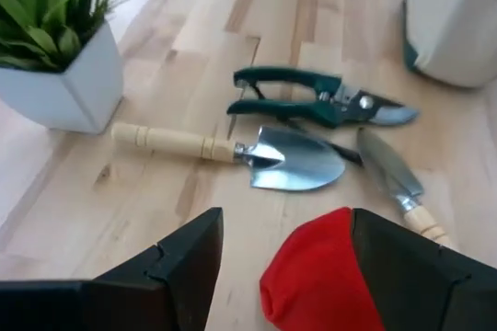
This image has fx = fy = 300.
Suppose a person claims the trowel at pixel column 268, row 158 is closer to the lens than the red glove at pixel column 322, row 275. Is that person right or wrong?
wrong
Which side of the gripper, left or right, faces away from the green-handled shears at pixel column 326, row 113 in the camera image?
left
